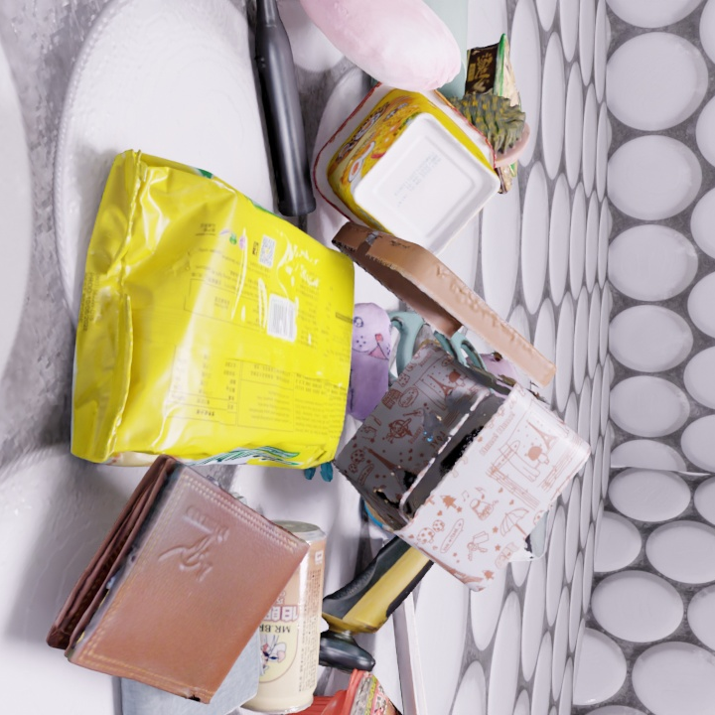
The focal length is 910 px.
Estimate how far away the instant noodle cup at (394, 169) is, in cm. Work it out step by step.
Opposite edges: (351, 112), (468, 222)
Real size ≈ 11.6 cm
Size in pixels = √((468 − 351)² + (222 − 112)²) = 161 px
Distance = focal length × real size ÷ size in pixels = 910 × 11.6 ÷ 161 = 65.6 cm
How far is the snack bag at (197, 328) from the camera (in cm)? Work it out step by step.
Opposite edges: (137, 151), (137, 466)
Real size ≈ 18.3 cm
Size in pixels = 466 − 151 = 315 px
Distance = focal length × real size ÷ size in pixels = 910 × 18.3 ÷ 315 = 52.9 cm
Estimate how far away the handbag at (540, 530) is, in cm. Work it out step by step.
Opposite edges: (488, 352), (542, 556)
Real size ≈ 23.2 cm
Size in pixels = √((542 − 488)² + (556 − 352)²) = 211 px
Distance = focal length × real size ÷ size in pixels = 910 × 23.2 ÷ 211 = 100.1 cm
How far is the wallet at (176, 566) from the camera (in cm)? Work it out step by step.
Opposite edges: (219, 486), (100, 672)
Real size ≈ 11.1 cm
Size in pixels = √((219 − 100)² + (672 − 486)²) = 221 px
Distance = focal length × real size ÷ size in pixels = 910 × 11.1 ÷ 221 = 45.7 cm
